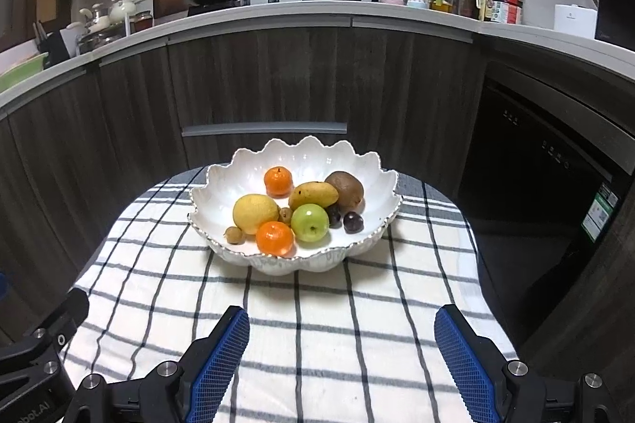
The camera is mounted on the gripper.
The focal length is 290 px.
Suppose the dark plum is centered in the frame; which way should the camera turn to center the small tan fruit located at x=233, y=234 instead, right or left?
Left

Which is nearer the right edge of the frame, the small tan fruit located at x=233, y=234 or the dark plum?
The dark plum

